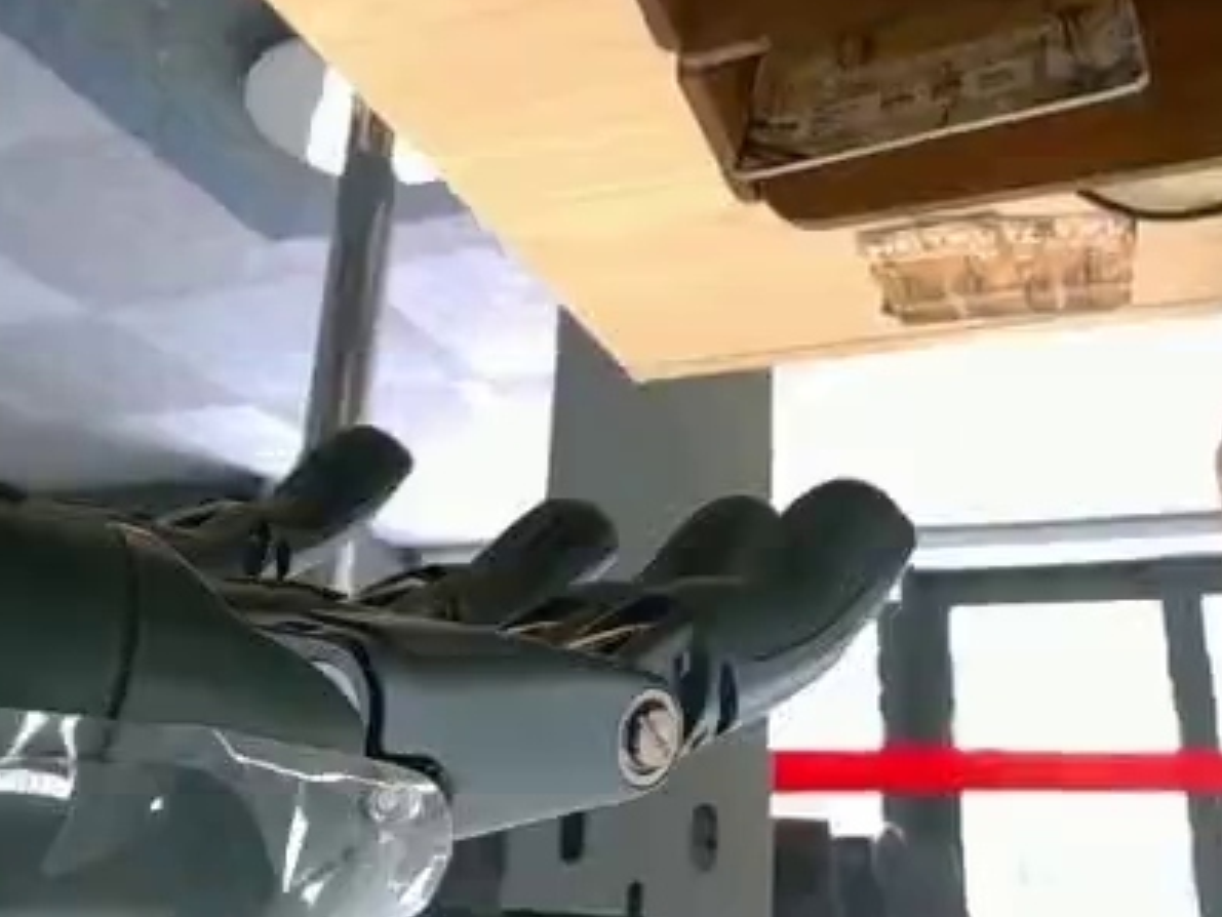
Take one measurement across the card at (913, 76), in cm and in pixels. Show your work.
True size ~ 5.3 cm
Edge pixels: (749, 114), (1136, 25)
Apparent size = sqrt((1136 - 749)**2 + (114 - 25)**2) = 397 px
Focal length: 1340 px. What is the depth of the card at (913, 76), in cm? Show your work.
Depth = focal length * true size / apparent size = 1340 * 5.3 / 397 = 17.9 cm
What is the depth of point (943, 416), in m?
2.67
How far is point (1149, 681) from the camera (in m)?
3.22
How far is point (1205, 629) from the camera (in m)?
3.19
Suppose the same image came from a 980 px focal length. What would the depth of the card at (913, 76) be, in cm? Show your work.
Depth = focal length * true size / apparent size = 980 * 5.3 / 397 = 13.1 cm
